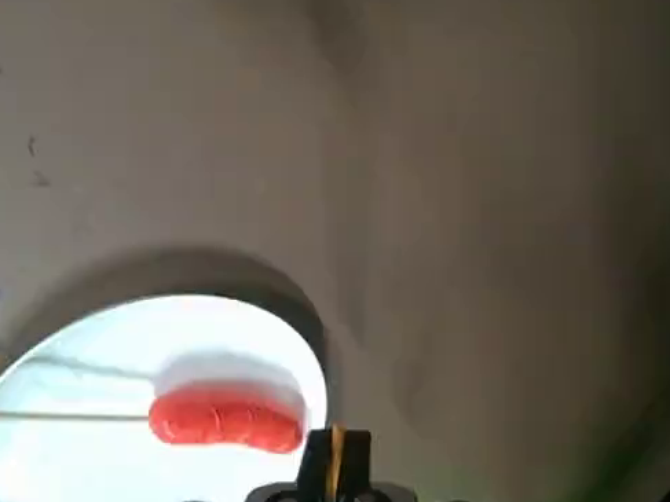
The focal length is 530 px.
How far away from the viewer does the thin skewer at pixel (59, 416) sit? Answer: Around 25.5 cm.
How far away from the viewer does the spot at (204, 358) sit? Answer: Around 27.9 cm.
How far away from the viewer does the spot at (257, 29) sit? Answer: Around 24.0 cm.
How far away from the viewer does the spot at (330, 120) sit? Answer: Around 27.2 cm.
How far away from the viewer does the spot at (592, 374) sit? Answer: Around 49.0 cm.
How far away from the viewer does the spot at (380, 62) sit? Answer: Around 27.3 cm.
